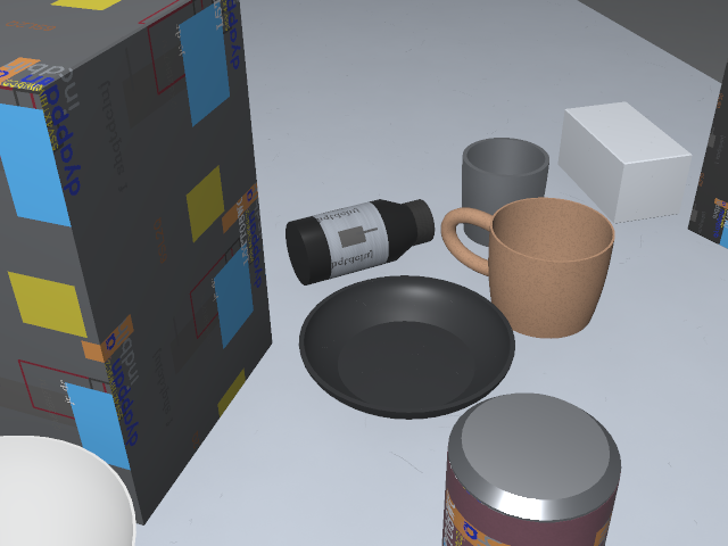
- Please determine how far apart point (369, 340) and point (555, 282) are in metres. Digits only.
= 0.114
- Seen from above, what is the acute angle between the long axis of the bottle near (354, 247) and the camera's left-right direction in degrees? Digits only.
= 25
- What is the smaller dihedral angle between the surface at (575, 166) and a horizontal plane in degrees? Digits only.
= 90
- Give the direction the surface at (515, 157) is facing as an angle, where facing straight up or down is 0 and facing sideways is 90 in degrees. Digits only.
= 89
